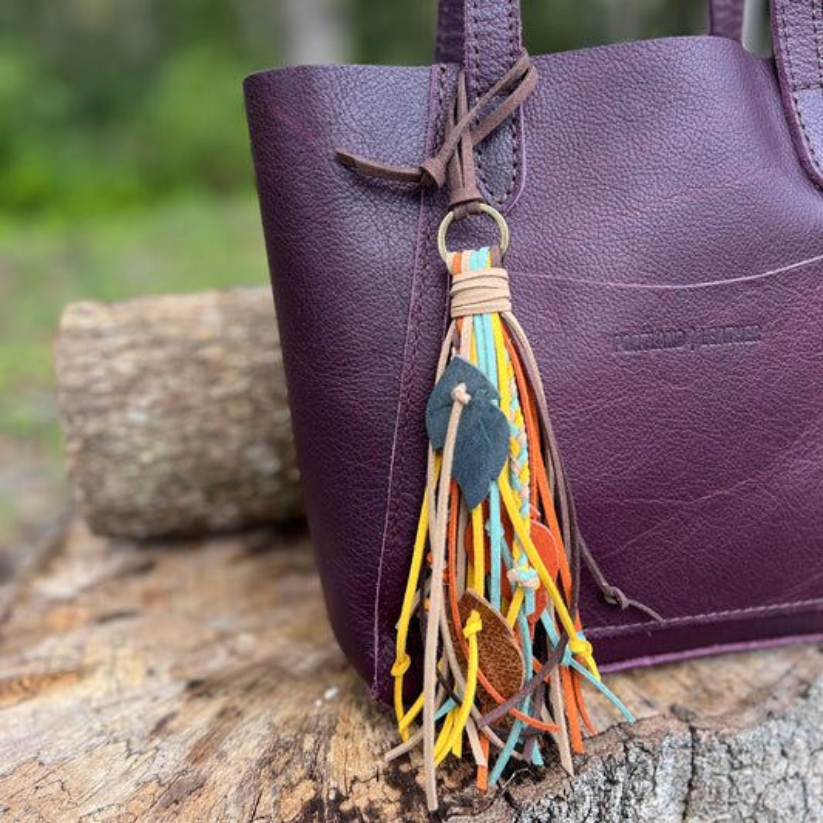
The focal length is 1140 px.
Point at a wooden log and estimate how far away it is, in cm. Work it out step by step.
Pixel: (176, 414)
Endpoints: (121, 303), (235, 528)
Apparent size = √((235 - 121)² + (528 - 303)²) = 252 px
Physical size ≈ 14.2 cm
Distance = focal length × physical size / apparent size = 1140 × 14.2 / 252 = 64.2 cm
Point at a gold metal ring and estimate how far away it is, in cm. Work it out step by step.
Pixel: (487, 212)
Endpoints: (437, 237), (505, 223)
Apparent size = √((505 - 437)² + (237 - 223)²) = 69 px
Physical size ≈ 2.6 cm
Distance = focal length × physical size / apparent size = 1140 × 2.6 / 69 = 43.0 cm
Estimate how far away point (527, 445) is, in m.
0.415
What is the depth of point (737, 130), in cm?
44.5
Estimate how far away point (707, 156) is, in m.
0.442
